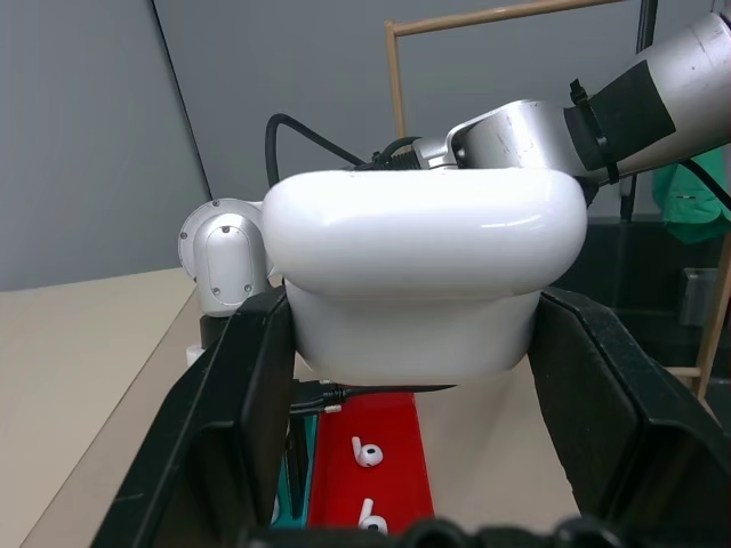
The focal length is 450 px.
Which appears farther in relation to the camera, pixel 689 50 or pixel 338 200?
pixel 689 50

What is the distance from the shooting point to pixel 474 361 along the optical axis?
9.0 centimetres

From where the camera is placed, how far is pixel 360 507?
27.9 cm

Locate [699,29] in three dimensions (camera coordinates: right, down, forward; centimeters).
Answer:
(17.3, -12.8, 23.0)

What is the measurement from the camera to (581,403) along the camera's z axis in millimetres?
73

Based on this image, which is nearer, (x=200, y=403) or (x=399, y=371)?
(x=200, y=403)

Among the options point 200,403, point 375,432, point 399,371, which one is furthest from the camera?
point 375,432

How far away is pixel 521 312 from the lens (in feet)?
0.28

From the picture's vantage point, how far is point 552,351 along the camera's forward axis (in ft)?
0.28

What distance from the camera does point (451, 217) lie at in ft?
0.23

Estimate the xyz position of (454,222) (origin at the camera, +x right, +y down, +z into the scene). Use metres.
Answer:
(0.014, -0.008, 0.070)

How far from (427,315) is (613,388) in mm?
34

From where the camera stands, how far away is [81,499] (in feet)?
1.10

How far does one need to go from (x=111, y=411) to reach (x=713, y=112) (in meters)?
0.51

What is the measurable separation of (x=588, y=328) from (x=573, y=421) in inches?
0.63

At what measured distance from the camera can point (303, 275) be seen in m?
0.07

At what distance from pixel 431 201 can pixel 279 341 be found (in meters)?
0.04

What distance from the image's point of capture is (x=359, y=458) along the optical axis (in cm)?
30.6

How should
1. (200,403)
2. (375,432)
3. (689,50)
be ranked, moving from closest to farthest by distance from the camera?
1. (200,403)
2. (689,50)
3. (375,432)

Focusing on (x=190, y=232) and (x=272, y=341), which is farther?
(x=190, y=232)

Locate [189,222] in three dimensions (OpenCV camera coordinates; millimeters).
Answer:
(-115, -35, 292)

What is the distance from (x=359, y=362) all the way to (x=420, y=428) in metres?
0.26

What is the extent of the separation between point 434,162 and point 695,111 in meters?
0.14
